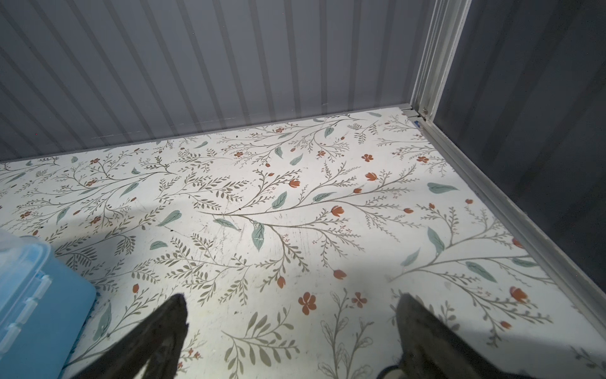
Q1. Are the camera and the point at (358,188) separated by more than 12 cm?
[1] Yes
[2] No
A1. [1]

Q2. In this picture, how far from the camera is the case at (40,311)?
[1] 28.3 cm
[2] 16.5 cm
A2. [2]

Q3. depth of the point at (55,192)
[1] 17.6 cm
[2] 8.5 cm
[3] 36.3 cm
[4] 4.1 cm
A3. [3]

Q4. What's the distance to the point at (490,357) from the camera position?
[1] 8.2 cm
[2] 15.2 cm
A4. [2]

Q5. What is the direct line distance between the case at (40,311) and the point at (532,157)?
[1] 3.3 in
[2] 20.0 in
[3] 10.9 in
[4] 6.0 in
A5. [2]

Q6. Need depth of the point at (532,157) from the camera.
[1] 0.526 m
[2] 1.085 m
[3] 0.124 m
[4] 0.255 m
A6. [4]

